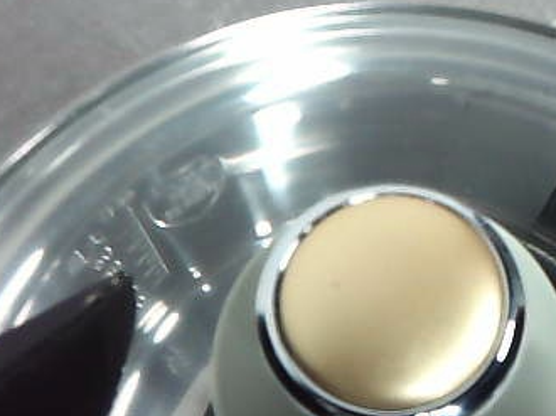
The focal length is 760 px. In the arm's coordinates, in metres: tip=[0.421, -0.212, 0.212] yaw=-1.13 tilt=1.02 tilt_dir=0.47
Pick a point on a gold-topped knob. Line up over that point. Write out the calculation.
Gold-topped knob: at (390, 315)
Going straight down, the gripper lands at: (392, 293)
Gap right in the image ≈ 0.000 m
Gap up in the image ≈ -0.004 m
Image right, in the arm's axes = (cos(yaw), sin(yaw)) = (cos(-1.13), sin(-1.13)) = (0.427, -0.904)
Image up, in the arm's axes = (-sin(yaw), cos(yaw)) = (0.904, 0.427)
Move = gap right × image right + gap up × image up = 0.000 × (0.427, -0.904) + (-0.004) × (0.904, 0.427) = (-0.004, -0.002) m
New position = tip + move = (0.421, -0.212) + (-0.004, -0.002) = (0.417, -0.214) m
Distance to move = √((-0.004)² + (-0.002)²) = 0.004 m
Lined up already (within 0.02 m)? 0.004 < 0.02, so yes
